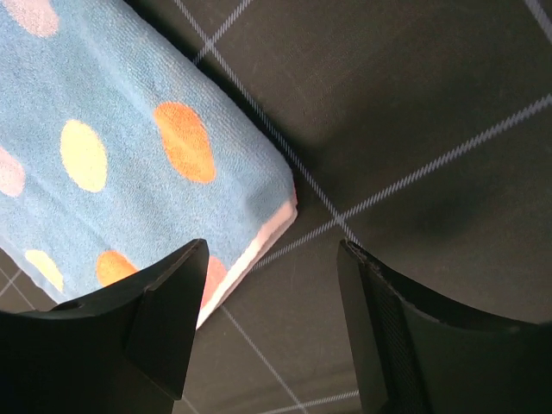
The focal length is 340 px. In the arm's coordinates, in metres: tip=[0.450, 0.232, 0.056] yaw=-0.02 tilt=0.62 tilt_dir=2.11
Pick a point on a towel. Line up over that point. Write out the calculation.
Towel: at (131, 159)
Spot straight below the gripper: (290, 224)
Gap right in the image ~ -0.103 m
Gap up in the image ~ 0.023 m
Image right, in the arm's axes = (cos(yaw), sin(yaw)) = (cos(-0.02), sin(-0.02)) = (1.000, -0.020)
Image up, in the arm's axes = (-sin(yaw), cos(yaw)) = (0.020, 1.000)
Move = gap right * image right + gap up * image up = -0.103 * (1.000, -0.020) + 0.023 * (0.020, 1.000) = (-0.103, 0.025) m
Goal = tip + move = (0.450, 0.232) + (-0.103, 0.025) = (0.347, 0.257) m
Length of the move = sqrt((-0.103)**2 + 0.025**2) = 0.106 m
Lined up before moving (within 0.02 m)? 0.106 >= 0.02, so no
